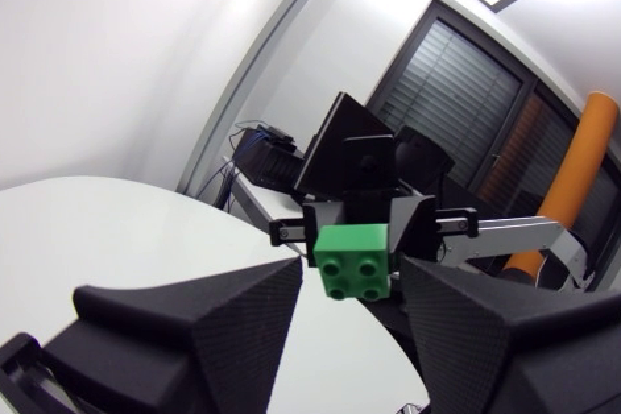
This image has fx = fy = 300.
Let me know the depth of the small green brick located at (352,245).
It's 127 millimeters away.
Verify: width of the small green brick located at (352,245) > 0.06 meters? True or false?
False.
